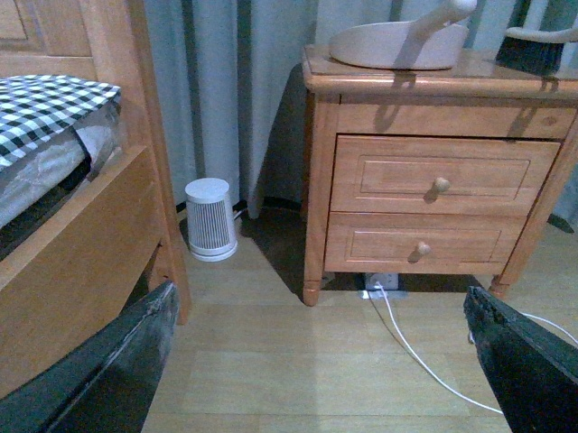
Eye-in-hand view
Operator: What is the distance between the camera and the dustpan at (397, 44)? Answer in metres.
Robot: 0.557 metres
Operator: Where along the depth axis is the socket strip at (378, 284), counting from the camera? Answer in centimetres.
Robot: 86.6 centimetres
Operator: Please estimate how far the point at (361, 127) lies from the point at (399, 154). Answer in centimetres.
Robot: 8.5 centimetres
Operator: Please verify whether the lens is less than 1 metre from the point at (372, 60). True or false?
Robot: true
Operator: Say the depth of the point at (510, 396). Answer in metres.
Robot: 0.083 metres
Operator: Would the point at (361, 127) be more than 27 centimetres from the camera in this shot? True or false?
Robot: true
